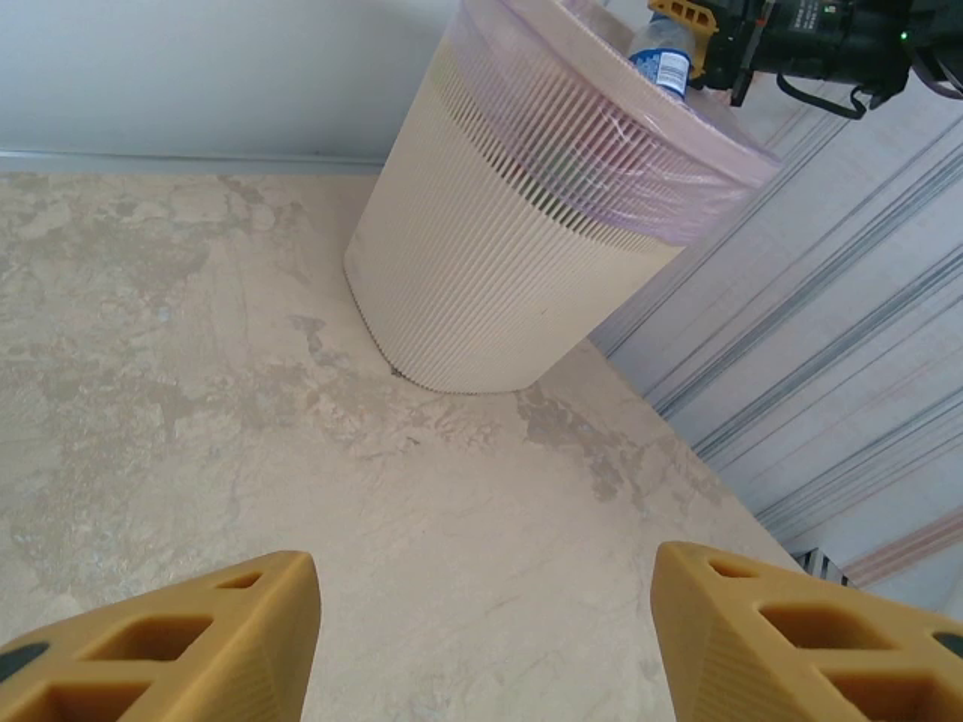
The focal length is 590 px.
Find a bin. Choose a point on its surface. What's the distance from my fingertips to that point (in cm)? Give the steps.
Where the fingertips would meet: at (480, 571), depth ≈ 9.4 cm
Bin: at (546, 179), depth ≈ 38.9 cm
Forward = object depth - fingertip depth = 38.9 - 9.4 = 29.5 cm
Right of the fingertips ≈ 4.7 cm
Down from the fingertips ≈ -15.2 cm
Distance = √(forward² + right² + down²) = √(29.5² + 4.7² + (-15.2)²) = 33.5 cm
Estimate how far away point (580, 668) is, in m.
0.416
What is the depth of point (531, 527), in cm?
48.4
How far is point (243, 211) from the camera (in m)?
0.548
